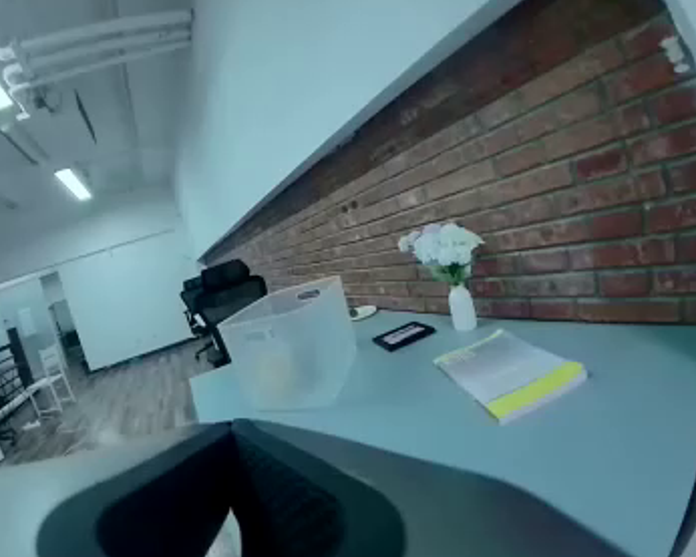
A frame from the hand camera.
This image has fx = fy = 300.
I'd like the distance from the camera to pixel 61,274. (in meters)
3.480 m
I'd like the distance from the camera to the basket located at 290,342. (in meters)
0.631 m
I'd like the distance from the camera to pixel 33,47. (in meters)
0.806 m
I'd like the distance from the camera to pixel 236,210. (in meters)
2.017 m
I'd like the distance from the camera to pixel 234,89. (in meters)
1.400 m
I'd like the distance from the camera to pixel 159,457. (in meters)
0.068 m
